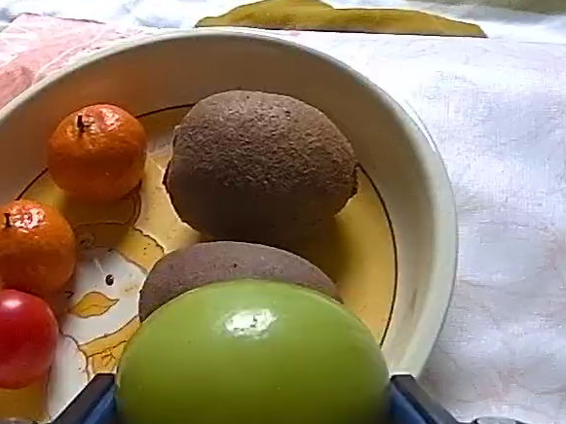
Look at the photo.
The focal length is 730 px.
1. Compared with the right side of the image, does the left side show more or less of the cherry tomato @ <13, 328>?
more
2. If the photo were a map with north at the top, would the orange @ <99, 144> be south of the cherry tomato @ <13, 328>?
no
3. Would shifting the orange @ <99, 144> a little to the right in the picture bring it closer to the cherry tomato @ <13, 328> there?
no
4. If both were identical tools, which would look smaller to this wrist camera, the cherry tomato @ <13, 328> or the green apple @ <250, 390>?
the cherry tomato
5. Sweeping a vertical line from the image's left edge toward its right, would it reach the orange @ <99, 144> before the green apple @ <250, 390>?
yes
